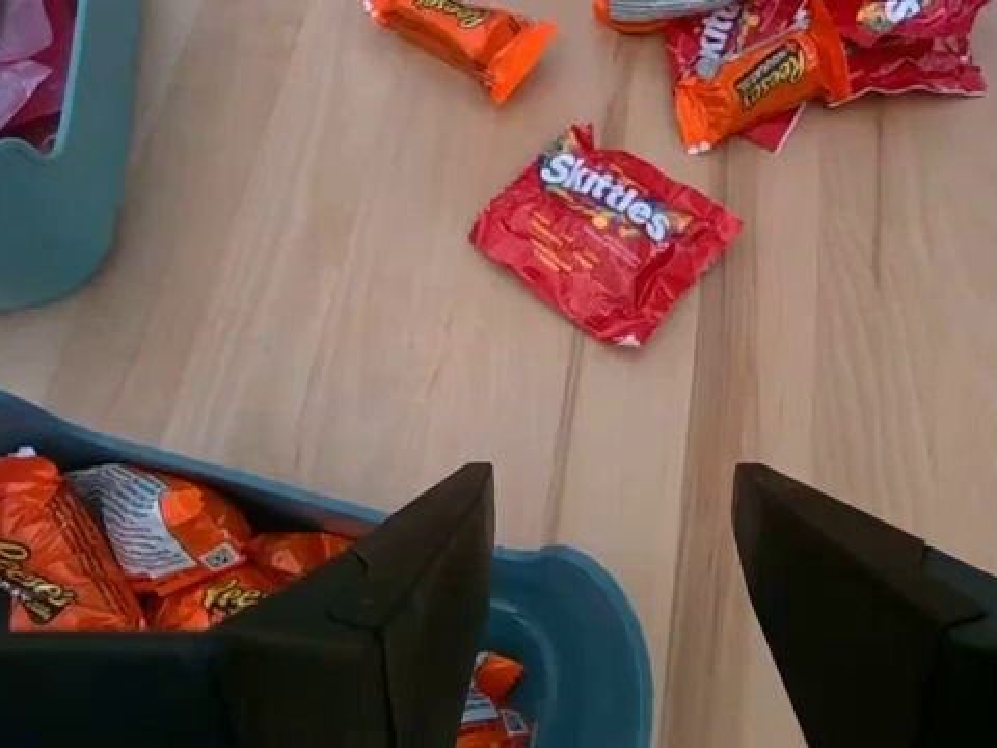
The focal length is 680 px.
Would the orange candy packet at (23, 530) be in the half of this photo touching the neighbouring image if the neighbour went on the left?
=> yes
To place a caption next to the orange candy packet at (23, 530) inside the gap between the orange candy packet at (23, 530) and the gripper, should it sit to the right or left of the orange candy packet at (23, 530)?
=> right
Reading the picture upward from its lower edge, which comes last, the orange candy packet at (23, 530) or the red pack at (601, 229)?
=> the red pack
